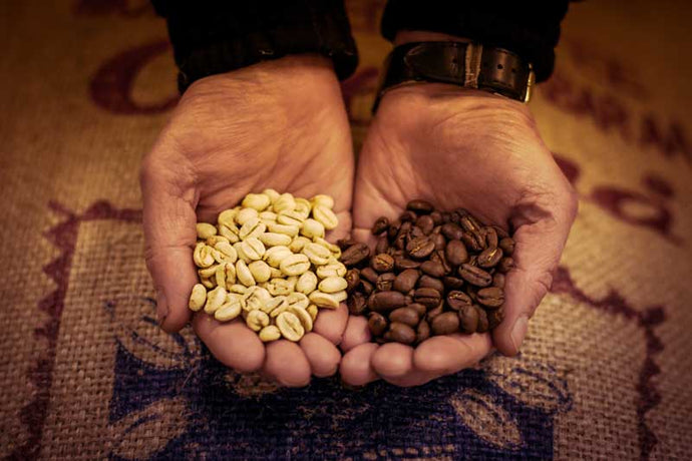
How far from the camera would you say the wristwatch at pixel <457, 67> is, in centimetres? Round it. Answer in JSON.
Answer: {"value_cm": 38}
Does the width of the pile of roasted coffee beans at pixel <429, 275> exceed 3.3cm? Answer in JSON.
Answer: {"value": true}
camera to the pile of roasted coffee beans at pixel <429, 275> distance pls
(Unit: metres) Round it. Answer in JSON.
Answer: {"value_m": 0.34}
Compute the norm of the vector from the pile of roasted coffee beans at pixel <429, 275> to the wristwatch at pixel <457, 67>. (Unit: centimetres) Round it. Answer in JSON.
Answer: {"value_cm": 10}
